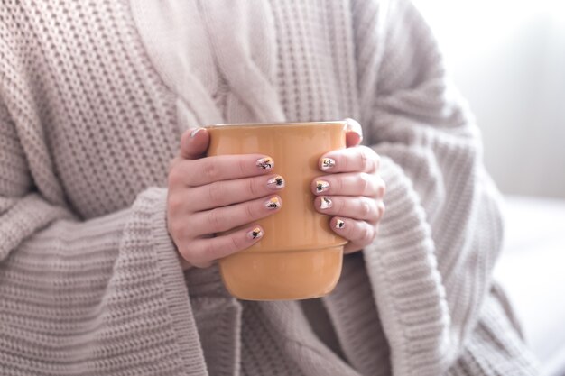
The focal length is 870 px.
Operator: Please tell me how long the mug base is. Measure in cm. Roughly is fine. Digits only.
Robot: 8
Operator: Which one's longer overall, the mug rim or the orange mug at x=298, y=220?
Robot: orange mug
